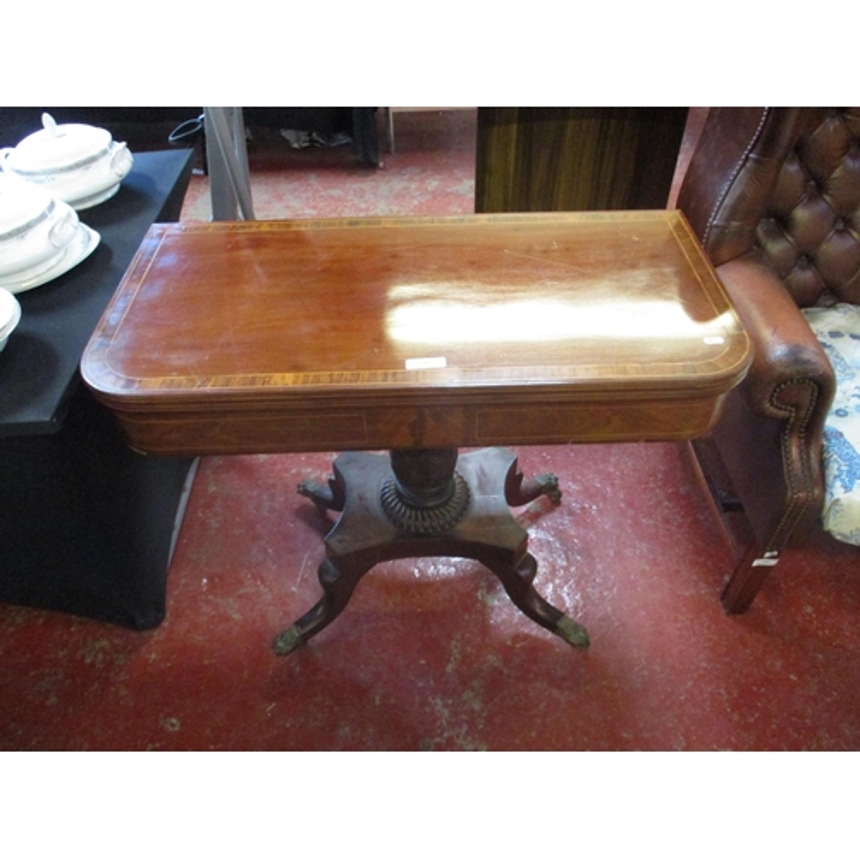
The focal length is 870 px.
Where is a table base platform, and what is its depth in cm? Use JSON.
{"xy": [429, 527], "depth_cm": 156.5}
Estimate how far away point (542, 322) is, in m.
1.25
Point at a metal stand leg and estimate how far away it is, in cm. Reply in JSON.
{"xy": [227, 164], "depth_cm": 197.8}
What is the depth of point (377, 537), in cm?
155.5
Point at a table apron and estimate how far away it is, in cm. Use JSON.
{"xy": [413, 427], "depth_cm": 121.5}
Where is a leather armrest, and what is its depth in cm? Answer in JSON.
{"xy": [778, 344], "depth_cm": 137.5}
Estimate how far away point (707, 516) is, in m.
1.81
